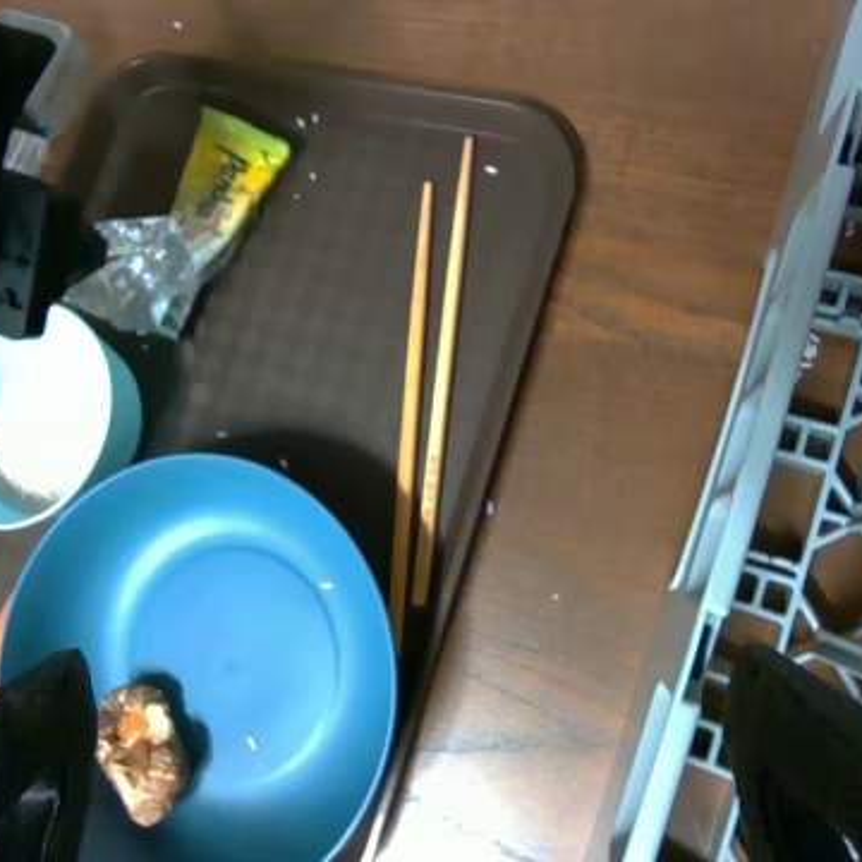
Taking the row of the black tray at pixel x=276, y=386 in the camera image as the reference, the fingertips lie below it.
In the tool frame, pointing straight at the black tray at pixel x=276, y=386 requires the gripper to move down.
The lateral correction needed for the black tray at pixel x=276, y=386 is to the left.
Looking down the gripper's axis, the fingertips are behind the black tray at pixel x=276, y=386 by 310 millimetres.
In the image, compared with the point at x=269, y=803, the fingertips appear higher.
